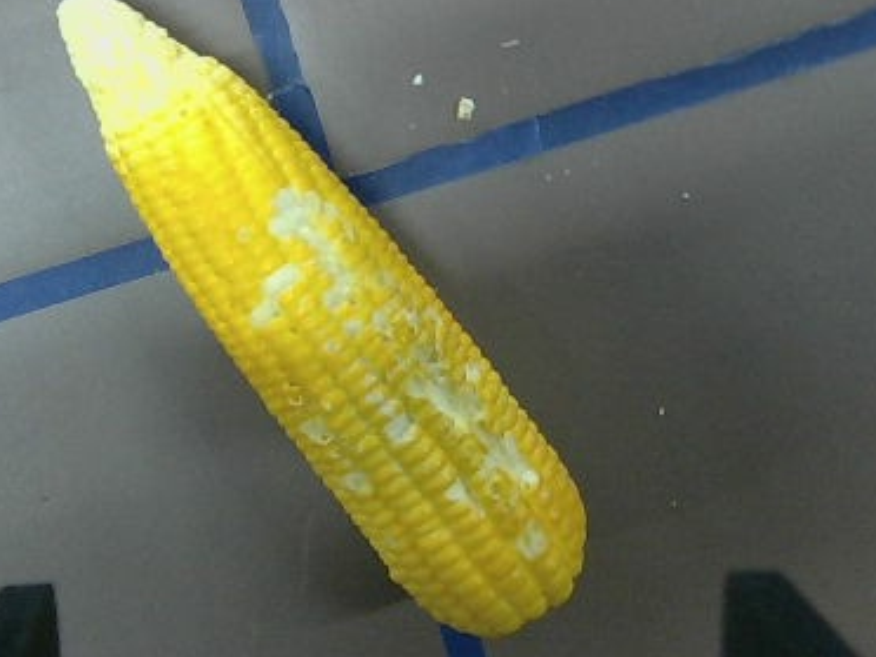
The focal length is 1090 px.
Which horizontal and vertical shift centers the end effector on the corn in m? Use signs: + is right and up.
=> -0.001, +0.016
